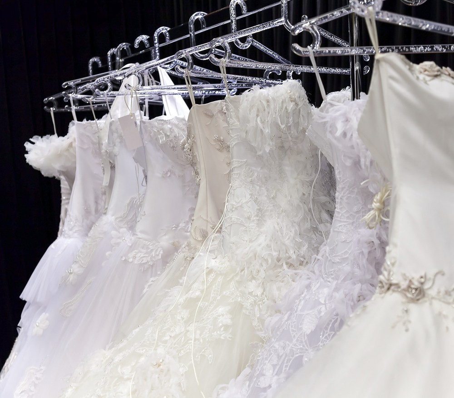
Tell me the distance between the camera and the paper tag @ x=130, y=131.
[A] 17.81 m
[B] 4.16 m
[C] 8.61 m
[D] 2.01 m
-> [D] 2.01 m
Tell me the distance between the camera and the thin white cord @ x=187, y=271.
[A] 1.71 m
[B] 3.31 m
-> [A] 1.71 m
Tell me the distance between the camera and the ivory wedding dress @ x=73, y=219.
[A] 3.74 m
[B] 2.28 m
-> [B] 2.28 m
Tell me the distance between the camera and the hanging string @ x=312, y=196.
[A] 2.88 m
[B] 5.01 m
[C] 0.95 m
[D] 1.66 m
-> [D] 1.66 m
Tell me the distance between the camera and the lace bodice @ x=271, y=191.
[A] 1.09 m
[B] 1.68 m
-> [B] 1.68 m
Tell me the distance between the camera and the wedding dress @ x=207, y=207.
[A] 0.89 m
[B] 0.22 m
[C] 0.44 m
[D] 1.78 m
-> [D] 1.78 m
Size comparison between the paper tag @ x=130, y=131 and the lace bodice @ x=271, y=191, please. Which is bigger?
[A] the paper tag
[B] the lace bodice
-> [B] the lace bodice
